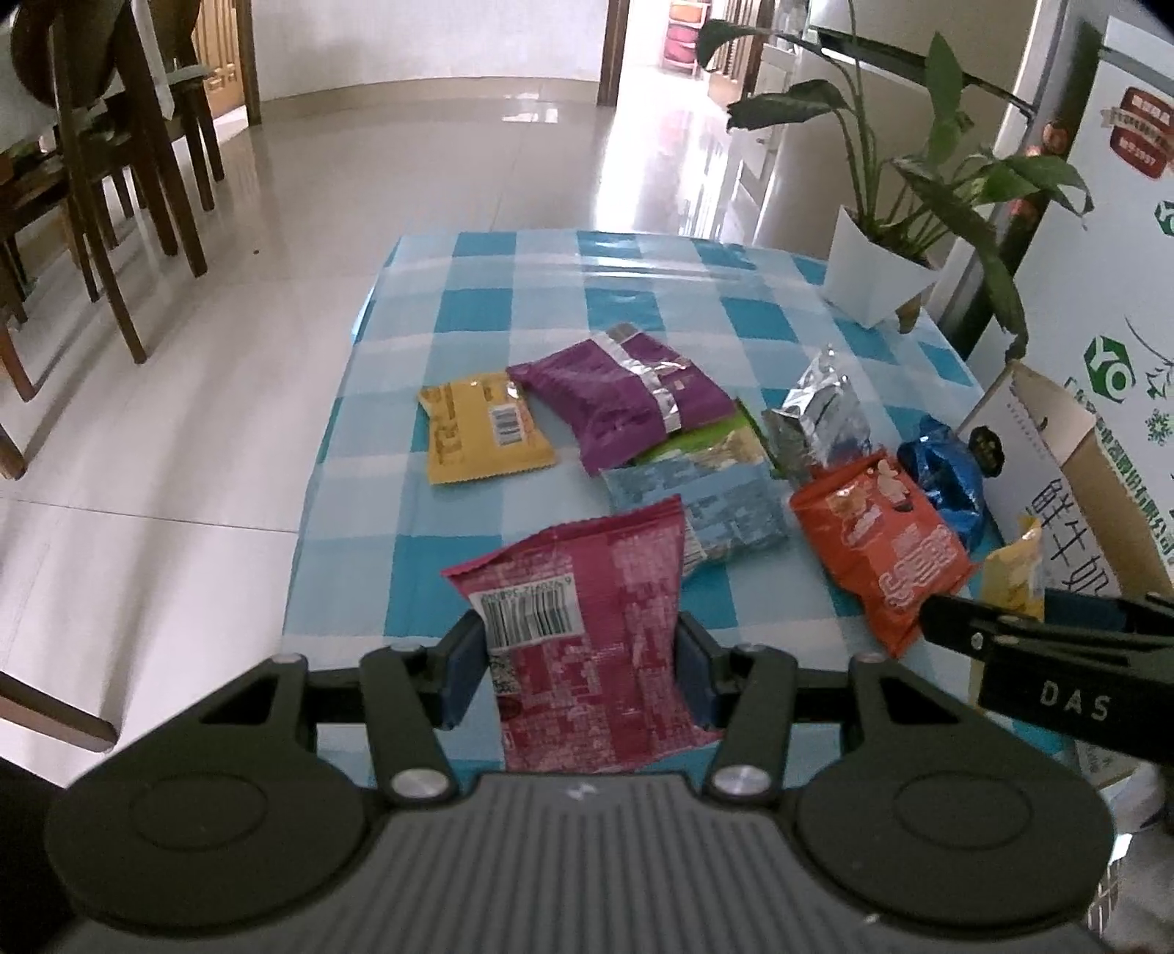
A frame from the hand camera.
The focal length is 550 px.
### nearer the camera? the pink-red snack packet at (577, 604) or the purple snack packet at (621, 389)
pink-red snack packet

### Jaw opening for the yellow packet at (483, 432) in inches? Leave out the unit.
2.3

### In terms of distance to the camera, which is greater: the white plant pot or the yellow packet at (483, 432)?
white plant pot

